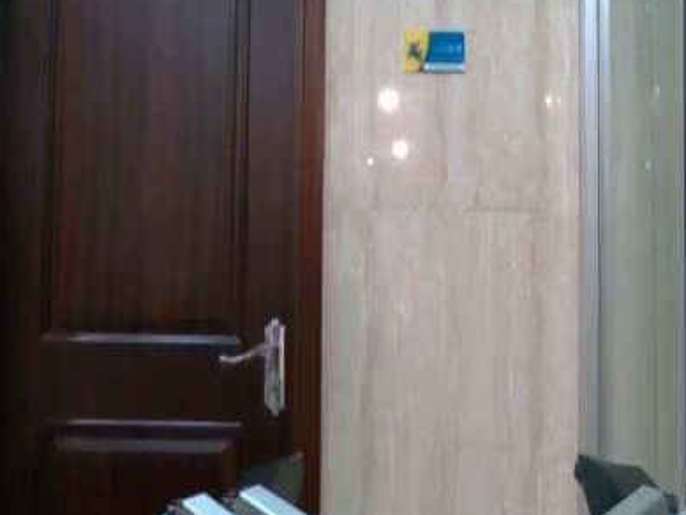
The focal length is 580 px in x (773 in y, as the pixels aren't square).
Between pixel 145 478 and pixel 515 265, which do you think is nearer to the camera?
pixel 515 265

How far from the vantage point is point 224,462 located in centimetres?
123.4

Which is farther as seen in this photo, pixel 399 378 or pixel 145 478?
pixel 145 478

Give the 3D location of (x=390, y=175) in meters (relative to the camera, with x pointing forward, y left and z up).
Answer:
(1.135, -0.098, 0.121)

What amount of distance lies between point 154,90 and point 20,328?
0.48 meters

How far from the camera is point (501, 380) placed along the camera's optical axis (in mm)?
1074

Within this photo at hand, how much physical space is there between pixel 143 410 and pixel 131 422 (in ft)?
0.11

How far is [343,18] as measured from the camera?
1175 mm

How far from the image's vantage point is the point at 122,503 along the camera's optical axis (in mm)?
1259

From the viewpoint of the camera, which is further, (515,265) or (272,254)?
(272,254)

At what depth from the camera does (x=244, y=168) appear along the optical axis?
4.191ft

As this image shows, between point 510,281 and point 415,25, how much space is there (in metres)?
0.43

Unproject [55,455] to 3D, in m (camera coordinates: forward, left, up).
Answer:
(1.285, 0.602, -0.317)

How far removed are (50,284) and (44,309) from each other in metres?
0.04

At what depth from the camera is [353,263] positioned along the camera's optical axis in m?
1.13

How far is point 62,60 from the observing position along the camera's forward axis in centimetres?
135.2

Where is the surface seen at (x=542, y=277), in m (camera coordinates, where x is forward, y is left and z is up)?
(1.079, -0.390, -0.029)

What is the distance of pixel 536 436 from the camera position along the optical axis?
1.06 metres

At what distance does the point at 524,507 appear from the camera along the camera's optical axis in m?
1.05

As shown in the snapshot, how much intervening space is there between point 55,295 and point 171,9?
20.81 inches

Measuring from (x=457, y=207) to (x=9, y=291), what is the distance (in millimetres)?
969
